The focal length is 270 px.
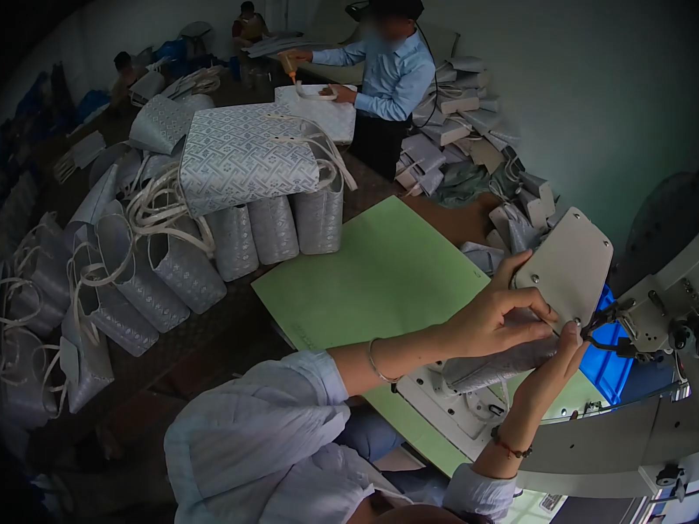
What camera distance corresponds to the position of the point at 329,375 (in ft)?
1.081

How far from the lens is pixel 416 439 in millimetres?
534

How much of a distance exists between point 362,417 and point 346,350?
1.046 feet

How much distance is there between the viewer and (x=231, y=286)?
2.384ft

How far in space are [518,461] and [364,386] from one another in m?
0.237

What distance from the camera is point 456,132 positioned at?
69.47 inches

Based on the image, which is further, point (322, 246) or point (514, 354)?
point (322, 246)

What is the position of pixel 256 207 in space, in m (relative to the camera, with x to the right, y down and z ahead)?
(-0.209, -0.121, 0.567)

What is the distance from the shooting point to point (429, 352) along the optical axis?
279 mm

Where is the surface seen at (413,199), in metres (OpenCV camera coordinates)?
(0.507, -0.506, 2.075)

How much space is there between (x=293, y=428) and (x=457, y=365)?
0.987 feet

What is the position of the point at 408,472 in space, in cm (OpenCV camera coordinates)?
(14.7, 58.3, 55.9)

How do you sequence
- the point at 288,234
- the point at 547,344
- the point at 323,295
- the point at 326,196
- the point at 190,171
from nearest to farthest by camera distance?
1. the point at 547,344
2. the point at 190,171
3. the point at 326,196
4. the point at 288,234
5. the point at 323,295

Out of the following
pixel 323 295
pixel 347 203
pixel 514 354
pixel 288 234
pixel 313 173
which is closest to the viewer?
pixel 514 354

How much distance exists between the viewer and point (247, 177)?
43.7cm

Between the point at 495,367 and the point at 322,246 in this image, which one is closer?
the point at 495,367

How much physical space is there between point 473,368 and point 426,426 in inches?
12.10

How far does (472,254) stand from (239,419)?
173.9cm

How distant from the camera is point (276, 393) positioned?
0.226 meters

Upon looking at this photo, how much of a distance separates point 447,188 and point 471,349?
202.2cm

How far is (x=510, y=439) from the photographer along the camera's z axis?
22.5 cm

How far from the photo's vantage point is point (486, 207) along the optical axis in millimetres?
1879

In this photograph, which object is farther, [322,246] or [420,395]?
[322,246]
